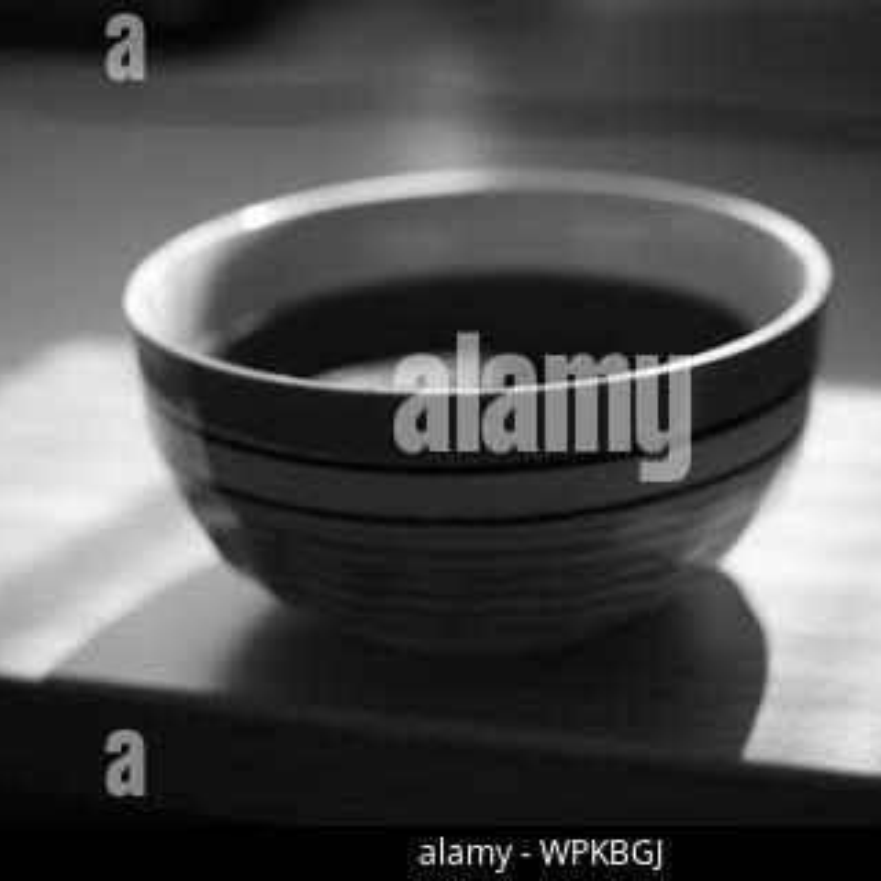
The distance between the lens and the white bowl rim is 463 mm.
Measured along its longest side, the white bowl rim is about 124 mm.
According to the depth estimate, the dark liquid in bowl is 445 mm from the camera.
